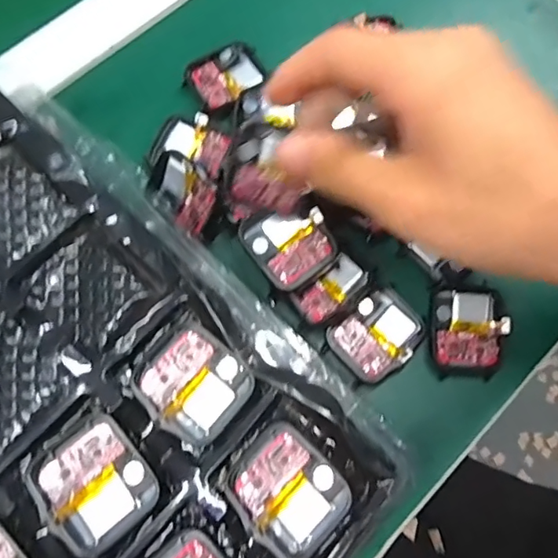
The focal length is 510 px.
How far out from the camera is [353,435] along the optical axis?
0.639ft

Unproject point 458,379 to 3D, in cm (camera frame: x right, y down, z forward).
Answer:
(9.0, 4.9, 25.1)

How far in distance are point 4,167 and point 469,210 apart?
198 mm

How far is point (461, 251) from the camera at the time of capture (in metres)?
0.185

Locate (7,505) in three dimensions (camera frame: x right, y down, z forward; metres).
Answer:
(-0.095, 0.079, 0.194)

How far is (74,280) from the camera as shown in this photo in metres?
0.226

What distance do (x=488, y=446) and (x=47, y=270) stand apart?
862mm

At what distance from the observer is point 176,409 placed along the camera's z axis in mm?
207

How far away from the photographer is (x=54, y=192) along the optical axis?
0.765 feet

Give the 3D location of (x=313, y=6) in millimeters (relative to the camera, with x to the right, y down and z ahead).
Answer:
(25, -186, 341)

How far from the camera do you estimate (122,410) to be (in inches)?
8.10

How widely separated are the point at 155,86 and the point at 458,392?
0.249 m

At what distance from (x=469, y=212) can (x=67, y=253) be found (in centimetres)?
16.5

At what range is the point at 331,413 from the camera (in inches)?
7.72

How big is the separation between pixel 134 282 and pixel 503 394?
181mm

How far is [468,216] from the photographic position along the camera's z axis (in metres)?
0.176

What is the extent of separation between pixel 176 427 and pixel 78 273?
0.078 meters

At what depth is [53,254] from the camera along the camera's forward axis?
0.736 ft
